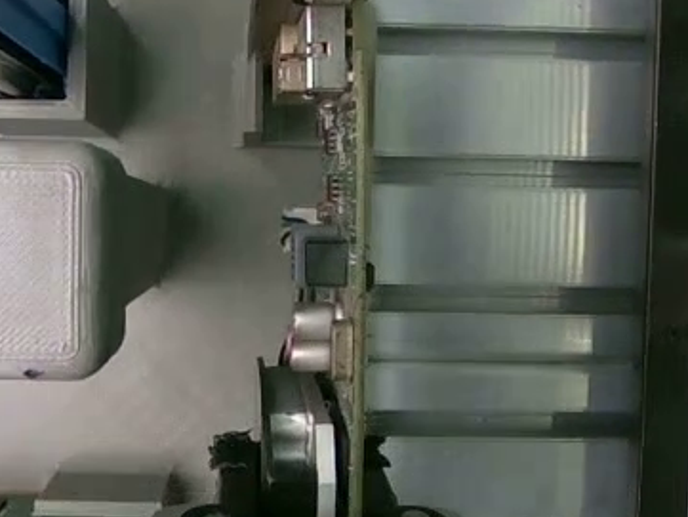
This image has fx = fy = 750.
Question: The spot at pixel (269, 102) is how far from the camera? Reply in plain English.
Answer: Maybe 190 millimetres.

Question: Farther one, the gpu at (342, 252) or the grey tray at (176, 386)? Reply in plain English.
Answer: I think the grey tray.

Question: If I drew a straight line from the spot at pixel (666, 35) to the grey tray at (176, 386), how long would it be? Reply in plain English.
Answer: I get 176 millimetres.

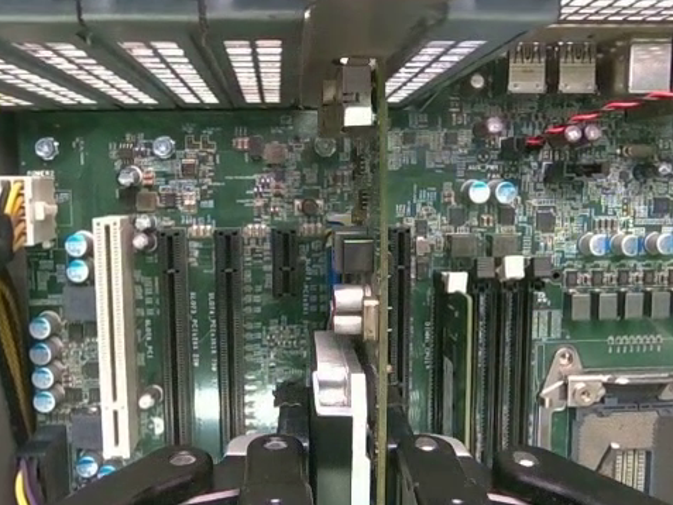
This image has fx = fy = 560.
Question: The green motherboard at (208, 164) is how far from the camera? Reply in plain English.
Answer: Maybe 199 millimetres.

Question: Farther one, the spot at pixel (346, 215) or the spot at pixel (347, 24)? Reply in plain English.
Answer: I think the spot at pixel (346, 215).

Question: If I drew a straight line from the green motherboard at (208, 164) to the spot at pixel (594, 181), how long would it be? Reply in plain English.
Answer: I get 145 millimetres.

